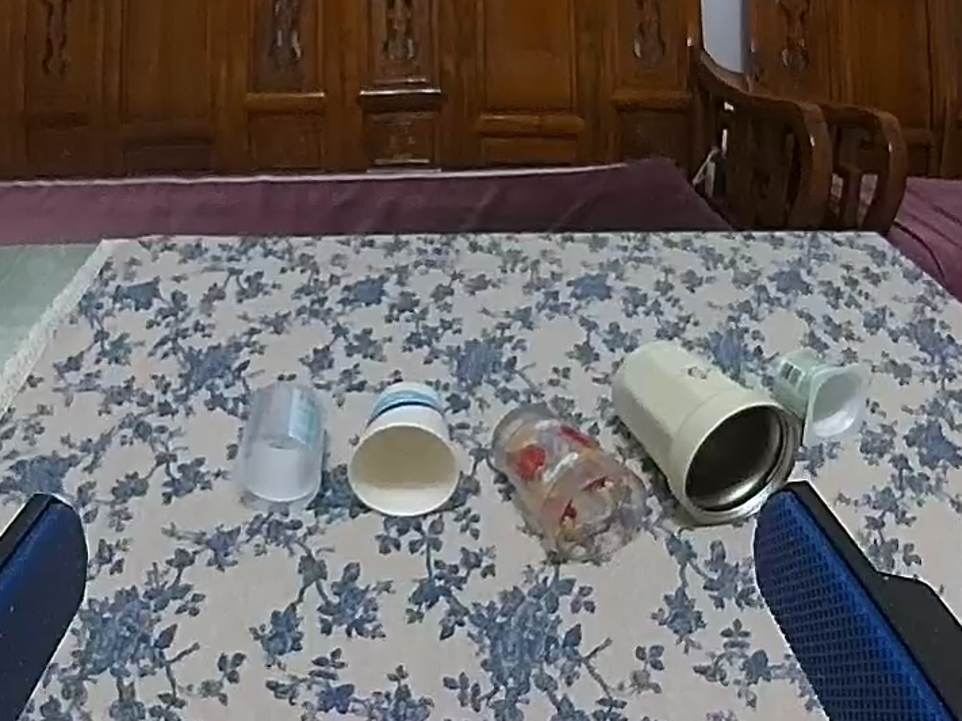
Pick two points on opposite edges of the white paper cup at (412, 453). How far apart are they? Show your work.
Real span ≈ 7.2 cm
Edges: (361, 430), (460, 476)
Apparent span = √((460 - 361)² + (476 - 430)²) = 109 px
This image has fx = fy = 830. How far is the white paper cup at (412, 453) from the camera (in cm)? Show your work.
Distance = focal length · real span / apparent span = 830 · 7.2 / 109 = 54.8 cm
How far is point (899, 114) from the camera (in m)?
1.580
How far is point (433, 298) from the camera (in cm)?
83.5
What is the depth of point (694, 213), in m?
1.362
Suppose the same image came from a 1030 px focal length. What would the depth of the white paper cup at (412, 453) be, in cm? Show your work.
Distance = focal length · real span / apparent span = 1030 · 7.2 / 109 = 68.0 cm
